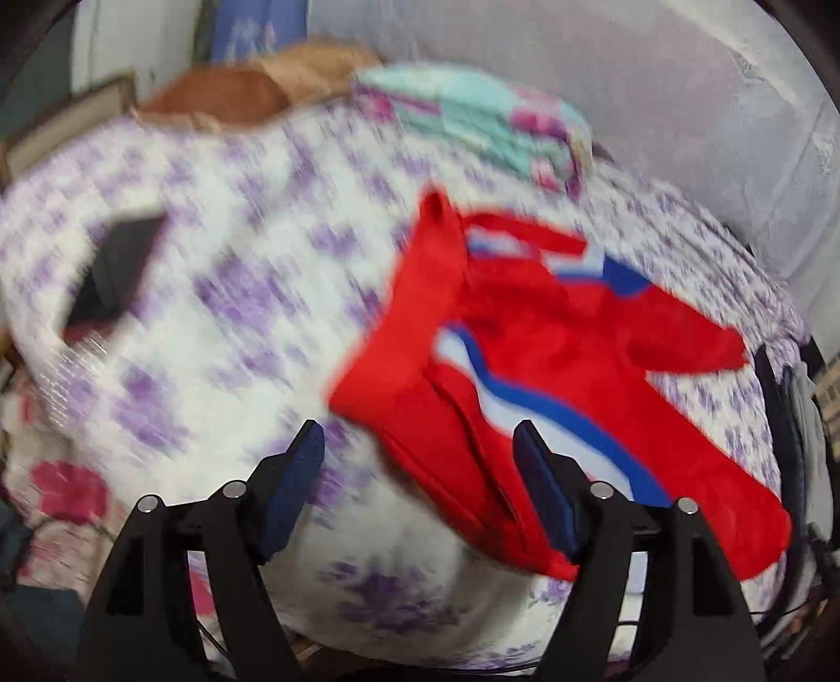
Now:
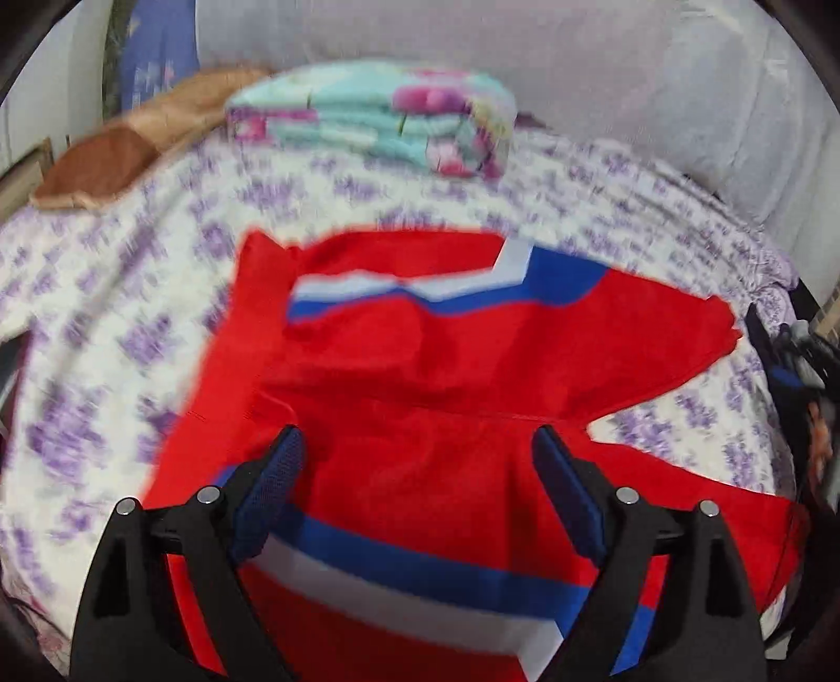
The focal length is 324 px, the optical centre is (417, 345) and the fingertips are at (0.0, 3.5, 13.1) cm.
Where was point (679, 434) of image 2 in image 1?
[693, 405]
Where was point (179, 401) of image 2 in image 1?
[385, 285]
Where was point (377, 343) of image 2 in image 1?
[528, 283]
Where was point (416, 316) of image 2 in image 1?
[546, 274]
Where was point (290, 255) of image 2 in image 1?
[456, 216]
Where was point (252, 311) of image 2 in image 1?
[446, 243]
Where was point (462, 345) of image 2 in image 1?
[571, 300]
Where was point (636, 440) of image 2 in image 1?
[665, 396]
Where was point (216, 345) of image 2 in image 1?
[409, 256]
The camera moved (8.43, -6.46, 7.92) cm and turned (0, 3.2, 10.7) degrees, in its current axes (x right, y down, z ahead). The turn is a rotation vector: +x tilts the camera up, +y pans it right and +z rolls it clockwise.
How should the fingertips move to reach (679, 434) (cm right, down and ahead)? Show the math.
Match in image 1: (693, 405)
Lens distortion: too large to triangulate
Depth by eye ≈ 19.8 cm
Right of the camera ≈ 22.0 cm
Down from the camera ≈ 7.5 cm
Offset = (right, down, depth) - fingertips = (22.0, 7.5, 19.8) - (0.0, 3.5, 13.1) = (22.0, 4.0, 6.7) cm
Between the fingers? no
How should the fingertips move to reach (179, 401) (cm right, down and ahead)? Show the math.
Match in image 1: (385, 285)
Lens distortion: too large to triangulate
Depth by eye ≈ 13.7 cm
Right of the camera ≈ -12.7 cm
Down from the camera ≈ 3.0 cm
Offset = (right, down, depth) - fingertips = (-12.7, 3.0, 13.7) - (0.0, 3.5, 13.1) = (-12.7, -0.5, 0.6) cm
Between the fingers? no
